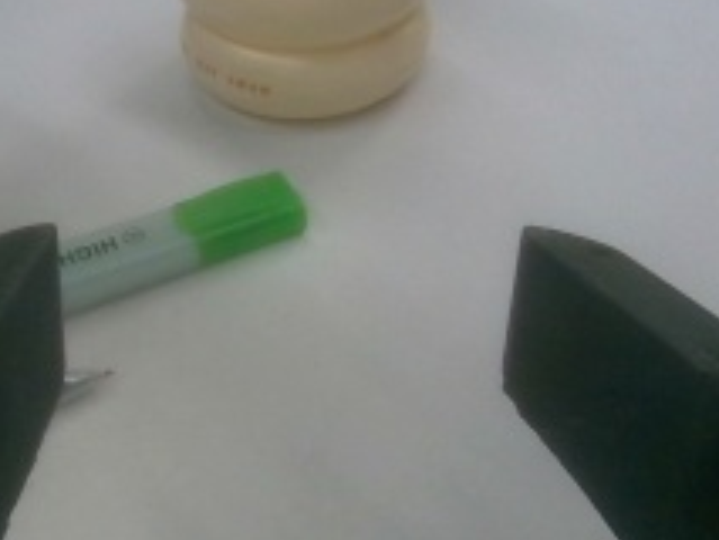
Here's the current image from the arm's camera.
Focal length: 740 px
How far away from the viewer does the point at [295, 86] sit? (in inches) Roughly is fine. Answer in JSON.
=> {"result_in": 11}
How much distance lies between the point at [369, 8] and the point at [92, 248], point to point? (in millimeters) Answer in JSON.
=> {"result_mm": 127}
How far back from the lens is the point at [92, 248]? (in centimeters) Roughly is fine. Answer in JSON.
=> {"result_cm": 22}
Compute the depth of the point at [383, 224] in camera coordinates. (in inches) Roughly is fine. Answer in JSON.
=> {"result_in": 10}
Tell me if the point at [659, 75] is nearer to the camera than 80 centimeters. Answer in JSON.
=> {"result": true}
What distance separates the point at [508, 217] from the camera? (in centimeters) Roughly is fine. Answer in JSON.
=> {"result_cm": 26}
